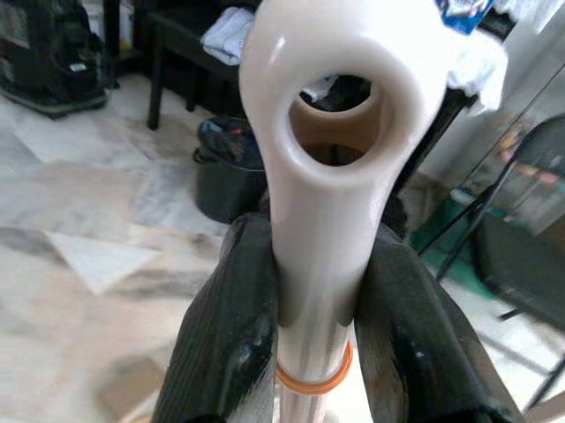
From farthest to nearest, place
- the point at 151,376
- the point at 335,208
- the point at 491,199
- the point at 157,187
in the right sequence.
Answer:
1. the point at 157,187
2. the point at 491,199
3. the point at 151,376
4. the point at 335,208

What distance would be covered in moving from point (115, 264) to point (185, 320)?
984 millimetres

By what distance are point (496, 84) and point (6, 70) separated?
151.3 centimetres

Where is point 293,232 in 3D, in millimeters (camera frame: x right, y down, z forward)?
(1, 4, 67)

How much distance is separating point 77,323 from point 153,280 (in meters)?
0.194

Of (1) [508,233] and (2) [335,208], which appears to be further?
(1) [508,233]

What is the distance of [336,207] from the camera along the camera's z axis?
0.061 meters

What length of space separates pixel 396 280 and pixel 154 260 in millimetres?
1005

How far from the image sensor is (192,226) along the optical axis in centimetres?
111.8

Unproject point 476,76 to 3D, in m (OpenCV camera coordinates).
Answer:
(0.512, -0.369, 0.982)

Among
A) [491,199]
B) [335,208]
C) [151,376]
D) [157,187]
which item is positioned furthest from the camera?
[157,187]

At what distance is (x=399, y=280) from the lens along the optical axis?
0.069m

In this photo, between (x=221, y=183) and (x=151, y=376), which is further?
(x=221, y=183)

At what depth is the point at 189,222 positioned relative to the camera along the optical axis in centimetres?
112.4

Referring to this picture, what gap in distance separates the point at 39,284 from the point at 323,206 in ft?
3.322

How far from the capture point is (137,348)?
833 millimetres

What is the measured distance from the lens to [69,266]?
0.899 metres

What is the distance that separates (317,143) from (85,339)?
0.936 metres

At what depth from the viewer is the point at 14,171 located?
3.385ft

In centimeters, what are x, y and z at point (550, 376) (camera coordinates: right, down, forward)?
(74.5, 47.5, 103.1)

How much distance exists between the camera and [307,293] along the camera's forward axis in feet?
0.246

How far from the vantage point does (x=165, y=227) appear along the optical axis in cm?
107.8
